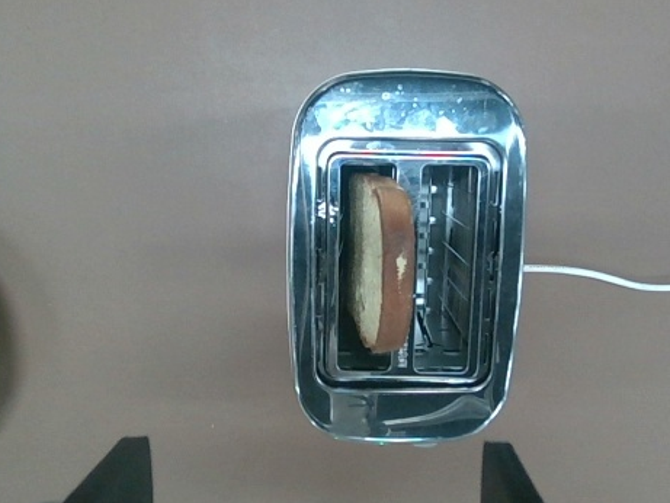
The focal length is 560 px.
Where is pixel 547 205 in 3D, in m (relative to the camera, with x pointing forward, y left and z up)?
(0.536, -0.206, 0.044)

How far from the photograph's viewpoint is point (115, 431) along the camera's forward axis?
23.24 inches

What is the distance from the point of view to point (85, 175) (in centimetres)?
54.7

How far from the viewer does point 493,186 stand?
1.172 feet

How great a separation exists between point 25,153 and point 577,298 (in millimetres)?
555

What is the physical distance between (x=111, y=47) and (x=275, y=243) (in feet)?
0.776

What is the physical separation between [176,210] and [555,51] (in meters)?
0.389

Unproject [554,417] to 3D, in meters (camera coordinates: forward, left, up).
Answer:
(0.571, -0.227, -0.172)

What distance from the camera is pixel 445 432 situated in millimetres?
389

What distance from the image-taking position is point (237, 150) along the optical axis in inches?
21.19

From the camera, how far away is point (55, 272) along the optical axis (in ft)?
1.853

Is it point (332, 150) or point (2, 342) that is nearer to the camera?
point (332, 150)

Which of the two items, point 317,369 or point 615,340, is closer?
point 317,369

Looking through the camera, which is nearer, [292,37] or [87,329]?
[292,37]

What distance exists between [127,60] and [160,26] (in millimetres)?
44

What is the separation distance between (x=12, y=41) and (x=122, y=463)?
52.5 centimetres

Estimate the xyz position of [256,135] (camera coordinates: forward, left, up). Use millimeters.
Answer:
(535, 74, 109)

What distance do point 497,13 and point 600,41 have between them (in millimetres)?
100

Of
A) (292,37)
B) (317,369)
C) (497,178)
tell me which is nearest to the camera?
(497,178)

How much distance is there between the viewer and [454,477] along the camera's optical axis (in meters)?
0.586

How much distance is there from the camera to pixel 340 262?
38.1cm

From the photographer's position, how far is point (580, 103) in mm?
519

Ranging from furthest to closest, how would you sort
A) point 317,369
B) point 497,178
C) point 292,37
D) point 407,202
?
point 292,37 → point 317,369 → point 497,178 → point 407,202
